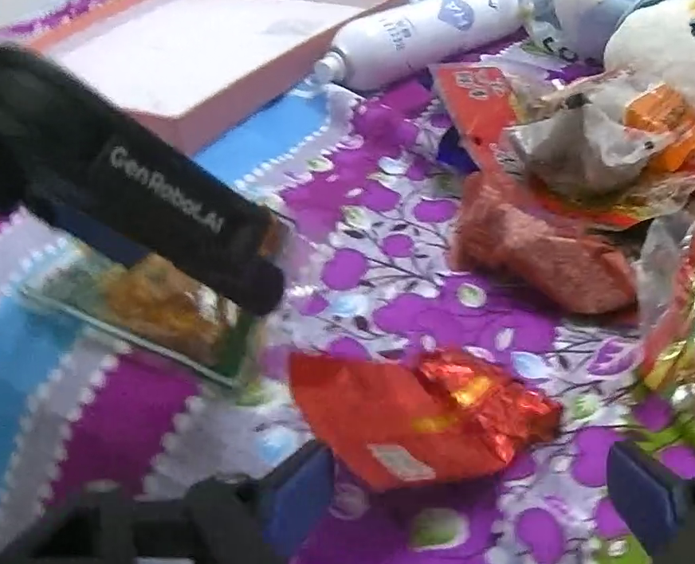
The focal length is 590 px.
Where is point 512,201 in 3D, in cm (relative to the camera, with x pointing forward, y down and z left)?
(29.3, -4.2, -8.4)

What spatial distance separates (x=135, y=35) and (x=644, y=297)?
0.57 metres

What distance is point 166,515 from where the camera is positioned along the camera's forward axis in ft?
0.28

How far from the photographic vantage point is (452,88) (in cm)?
32.9

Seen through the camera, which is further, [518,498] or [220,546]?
[518,498]

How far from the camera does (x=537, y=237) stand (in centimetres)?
24.6

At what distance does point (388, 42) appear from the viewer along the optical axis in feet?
1.38

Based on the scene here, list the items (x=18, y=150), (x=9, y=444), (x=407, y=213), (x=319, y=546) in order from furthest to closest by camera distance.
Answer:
(x=407, y=213)
(x=9, y=444)
(x=319, y=546)
(x=18, y=150)

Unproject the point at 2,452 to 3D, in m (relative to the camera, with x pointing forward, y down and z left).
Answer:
(0.217, 0.069, 0.153)

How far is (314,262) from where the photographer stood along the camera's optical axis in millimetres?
289

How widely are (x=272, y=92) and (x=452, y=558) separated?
35.5cm

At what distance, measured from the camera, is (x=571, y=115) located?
0.28m

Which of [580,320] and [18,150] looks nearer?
[18,150]

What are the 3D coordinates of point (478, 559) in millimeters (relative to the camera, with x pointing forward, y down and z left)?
(173, 90, -40)

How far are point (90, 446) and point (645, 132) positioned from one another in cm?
31.0

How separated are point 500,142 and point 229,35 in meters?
0.35

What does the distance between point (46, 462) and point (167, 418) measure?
0.193 ft

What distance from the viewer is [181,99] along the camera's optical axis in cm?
43.9

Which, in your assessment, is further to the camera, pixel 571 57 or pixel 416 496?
pixel 571 57

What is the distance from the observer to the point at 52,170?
115 mm

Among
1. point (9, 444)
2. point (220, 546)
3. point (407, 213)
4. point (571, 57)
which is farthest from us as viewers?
point (571, 57)

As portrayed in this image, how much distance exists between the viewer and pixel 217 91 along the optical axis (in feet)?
1.23

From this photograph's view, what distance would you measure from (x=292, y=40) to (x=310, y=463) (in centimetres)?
49.0
